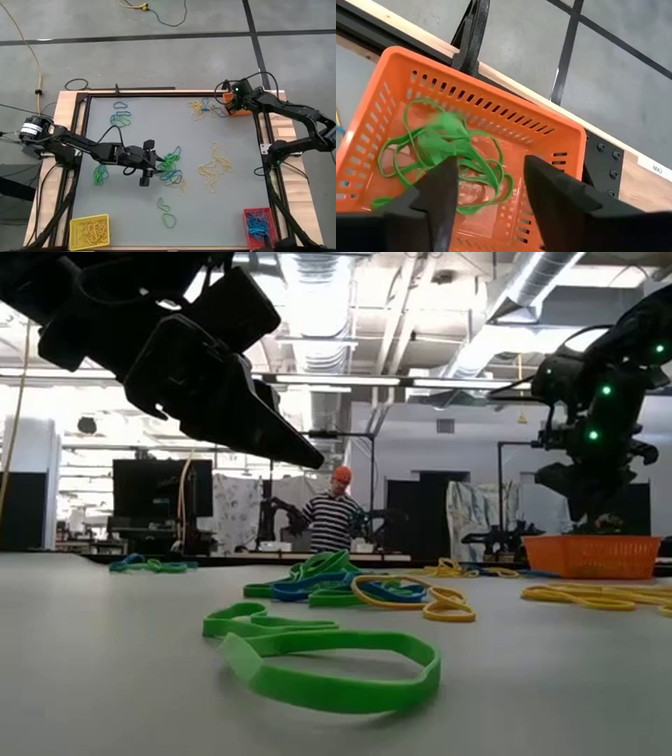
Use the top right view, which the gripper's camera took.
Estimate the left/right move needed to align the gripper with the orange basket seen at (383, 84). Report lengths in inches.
2.5 in left to line up with the orange basket seen at (383, 84).
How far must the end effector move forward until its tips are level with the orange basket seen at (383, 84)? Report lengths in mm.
43 mm forward.
